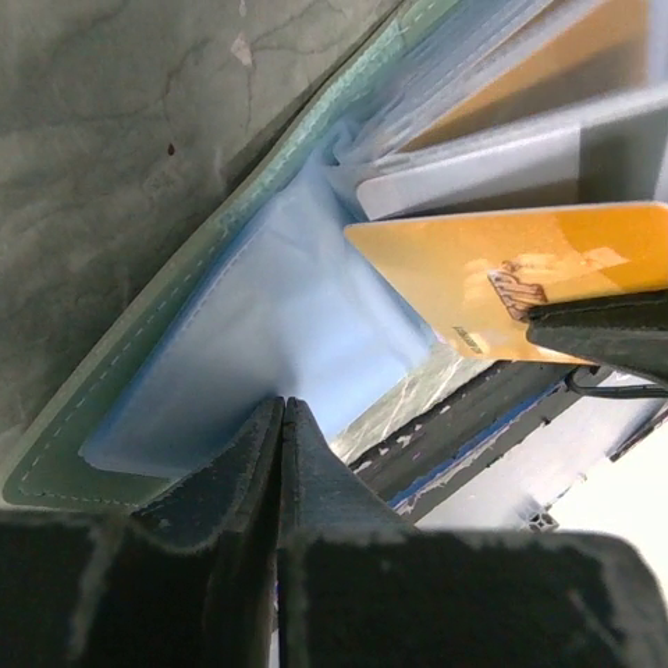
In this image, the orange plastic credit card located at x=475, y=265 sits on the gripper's right.
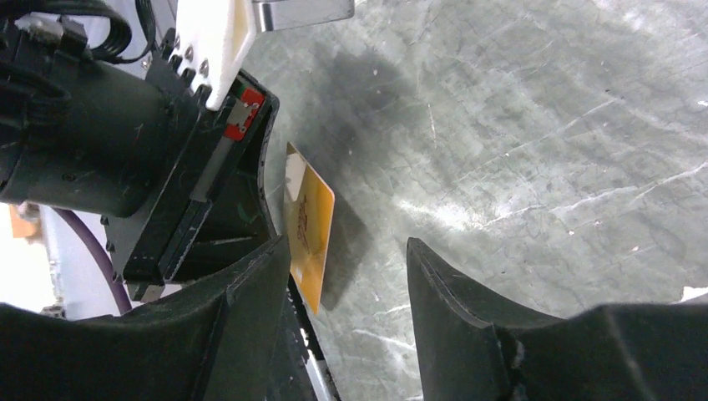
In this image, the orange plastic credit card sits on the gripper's left.
